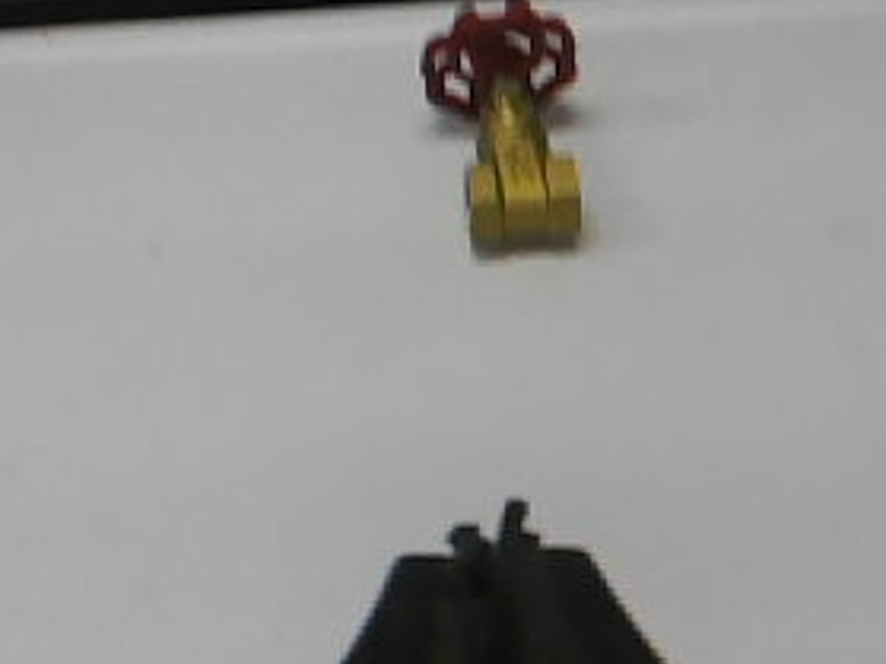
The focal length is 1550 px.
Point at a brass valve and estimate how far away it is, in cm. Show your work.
Pixel: (496, 68)
Edges: (496, 18), (512, 250)
Size in the image = sqrt((512 - 496)^2 + (250 - 18)^2) = 233 px
True size ≈ 7.4 cm
Distance = focal length * true size / size in the image = 1550 * 7.4 / 233 = 49.2 cm
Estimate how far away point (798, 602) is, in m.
0.39
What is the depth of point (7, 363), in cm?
45.4
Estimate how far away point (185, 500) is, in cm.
41.8
